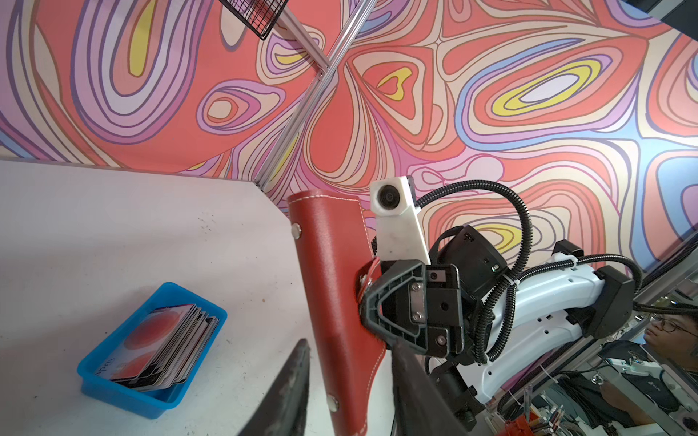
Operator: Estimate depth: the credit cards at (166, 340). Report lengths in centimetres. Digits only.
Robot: 27.7
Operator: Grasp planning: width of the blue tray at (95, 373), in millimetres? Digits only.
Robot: 95
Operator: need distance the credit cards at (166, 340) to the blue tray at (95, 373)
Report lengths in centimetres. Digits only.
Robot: 5.8
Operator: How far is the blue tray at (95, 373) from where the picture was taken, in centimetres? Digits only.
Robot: 24.2
